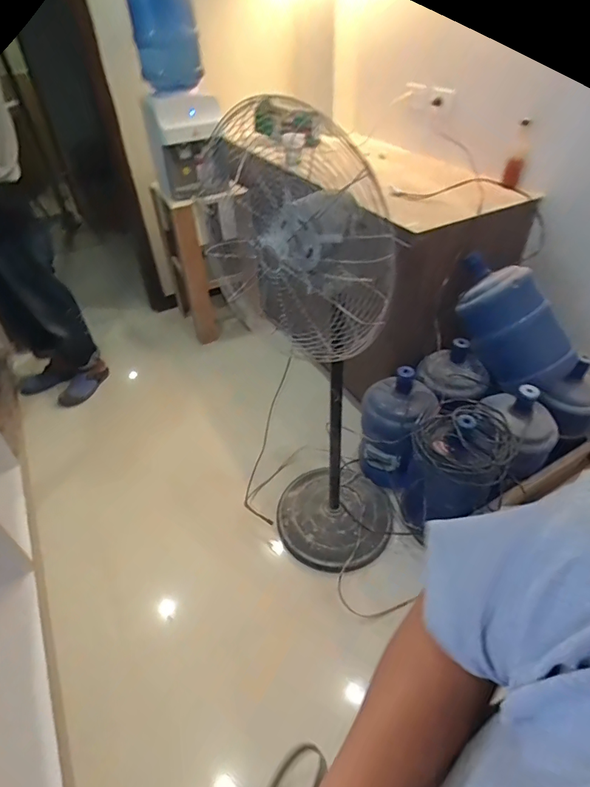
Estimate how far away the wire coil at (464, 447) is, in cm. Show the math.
Edge pixels: (413, 443), (515, 443)
Actual span ≈ 31.1 cm
Apparent span = 515 - 413 = 102 px
Focal length ≈ 440 px
Distance = focal length · actual span / apparent span = 440 · 31.1 / 102 = 134.2 cm
